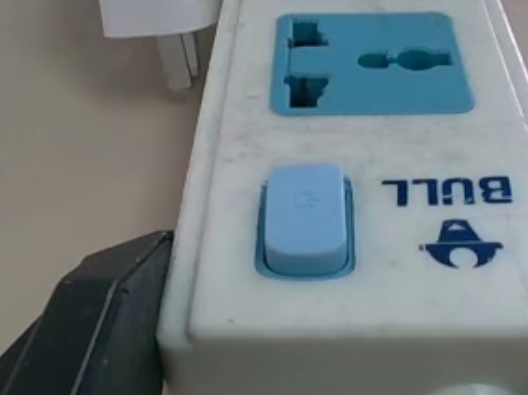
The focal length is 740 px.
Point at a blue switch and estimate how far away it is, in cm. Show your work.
Pixel: (308, 204)
Endpoints: (262, 220), (349, 220)
Size in pixels = 349 − 262 = 87 px
Real size ≈ 1.2 cm
Distance from the camera = focal length × real size ÷ size in pixels = 740 × 1.2 ÷ 87 = 10.2 cm
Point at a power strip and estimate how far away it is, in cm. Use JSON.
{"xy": [387, 280], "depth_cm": 9.4}
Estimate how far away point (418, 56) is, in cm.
13.5
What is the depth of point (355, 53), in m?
0.134
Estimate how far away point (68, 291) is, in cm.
8.0
